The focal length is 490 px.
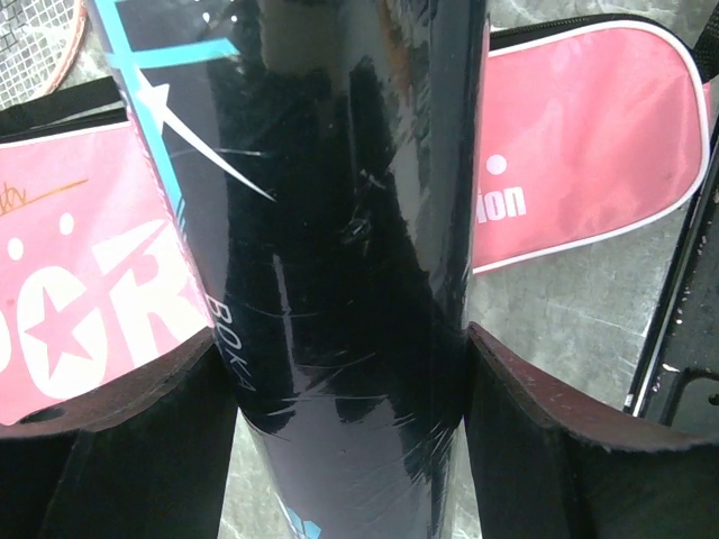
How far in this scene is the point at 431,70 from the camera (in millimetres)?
68

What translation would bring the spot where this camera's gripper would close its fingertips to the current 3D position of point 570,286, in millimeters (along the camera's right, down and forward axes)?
(118, -9, 115)

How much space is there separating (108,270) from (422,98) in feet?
1.159

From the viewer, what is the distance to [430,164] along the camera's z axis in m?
0.076

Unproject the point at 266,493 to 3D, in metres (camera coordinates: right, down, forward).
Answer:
(-0.067, 0.162, 0.350)

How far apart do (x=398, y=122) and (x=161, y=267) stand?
0.314 meters

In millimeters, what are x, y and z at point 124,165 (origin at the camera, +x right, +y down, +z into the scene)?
(-169, -74, 352)

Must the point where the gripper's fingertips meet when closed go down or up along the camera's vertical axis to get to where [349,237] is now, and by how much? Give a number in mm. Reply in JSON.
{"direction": "up", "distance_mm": 23}

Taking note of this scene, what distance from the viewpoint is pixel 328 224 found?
0.247ft

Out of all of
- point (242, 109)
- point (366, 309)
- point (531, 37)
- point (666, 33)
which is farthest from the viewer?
point (531, 37)

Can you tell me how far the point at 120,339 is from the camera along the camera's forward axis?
14.35 inches

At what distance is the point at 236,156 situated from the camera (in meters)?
0.069

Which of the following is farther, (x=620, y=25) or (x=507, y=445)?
(x=620, y=25)

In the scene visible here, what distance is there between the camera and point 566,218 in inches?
9.61

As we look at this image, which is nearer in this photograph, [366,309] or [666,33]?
[366,309]

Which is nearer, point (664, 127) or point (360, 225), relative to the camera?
point (360, 225)

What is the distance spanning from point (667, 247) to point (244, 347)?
0.237 m

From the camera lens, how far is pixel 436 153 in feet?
0.248

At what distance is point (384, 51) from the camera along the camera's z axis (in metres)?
0.064

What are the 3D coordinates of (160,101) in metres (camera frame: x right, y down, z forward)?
(-0.027, -0.023, 0.066)

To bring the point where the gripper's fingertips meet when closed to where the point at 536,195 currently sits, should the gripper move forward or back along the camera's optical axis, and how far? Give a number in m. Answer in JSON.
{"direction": "forward", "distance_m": 0.098}

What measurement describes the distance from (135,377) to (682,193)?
24.1cm

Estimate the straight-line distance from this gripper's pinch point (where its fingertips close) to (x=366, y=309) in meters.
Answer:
0.064

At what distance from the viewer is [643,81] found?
0.731 feet

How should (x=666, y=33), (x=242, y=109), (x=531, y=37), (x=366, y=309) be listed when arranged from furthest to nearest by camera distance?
(x=531, y=37) → (x=666, y=33) → (x=366, y=309) → (x=242, y=109)

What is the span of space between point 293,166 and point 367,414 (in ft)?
0.188
